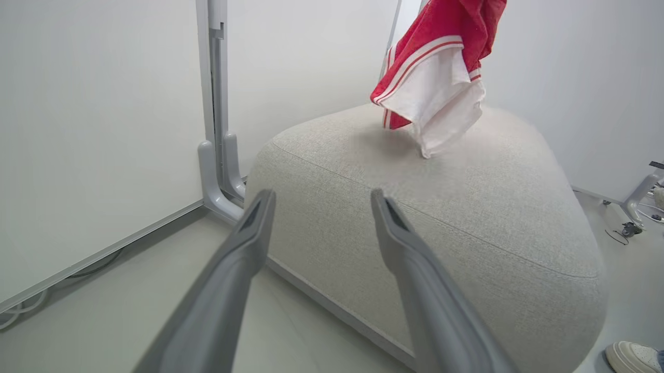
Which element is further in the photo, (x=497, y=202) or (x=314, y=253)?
(x=314, y=253)

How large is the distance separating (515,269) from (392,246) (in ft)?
0.930

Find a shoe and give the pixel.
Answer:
(631,354)

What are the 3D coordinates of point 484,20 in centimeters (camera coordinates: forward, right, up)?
(30.6, 19.1, 19.5)

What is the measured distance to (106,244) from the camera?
1.635 ft

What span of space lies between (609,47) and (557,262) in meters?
1.139

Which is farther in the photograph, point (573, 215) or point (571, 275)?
point (573, 215)

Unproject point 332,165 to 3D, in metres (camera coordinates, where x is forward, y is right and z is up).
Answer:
(0.393, 0.003, 0.020)

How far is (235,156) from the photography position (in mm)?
726

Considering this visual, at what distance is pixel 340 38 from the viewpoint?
948 millimetres

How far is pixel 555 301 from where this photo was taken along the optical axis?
260mm

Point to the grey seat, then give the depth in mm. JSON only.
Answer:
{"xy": [493, 207], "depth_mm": 322}

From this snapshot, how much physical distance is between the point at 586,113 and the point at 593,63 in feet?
0.614

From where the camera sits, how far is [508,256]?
281mm

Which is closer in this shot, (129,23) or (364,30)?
(129,23)

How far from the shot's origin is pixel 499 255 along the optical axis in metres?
0.284

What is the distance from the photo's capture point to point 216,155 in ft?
2.211

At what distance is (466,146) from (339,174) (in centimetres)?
26.2

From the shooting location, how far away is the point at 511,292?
0.899 feet
